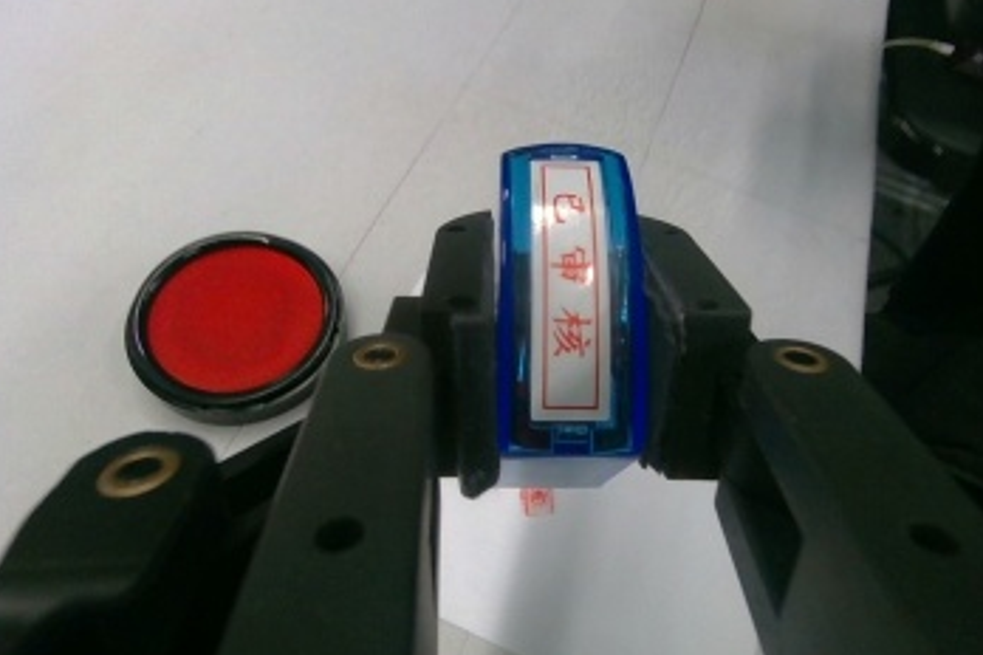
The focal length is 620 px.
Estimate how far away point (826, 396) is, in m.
0.071
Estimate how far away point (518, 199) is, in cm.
8.4
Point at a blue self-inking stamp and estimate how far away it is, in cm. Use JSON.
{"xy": [569, 255], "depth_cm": 8.0}
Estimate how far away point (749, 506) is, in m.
0.079
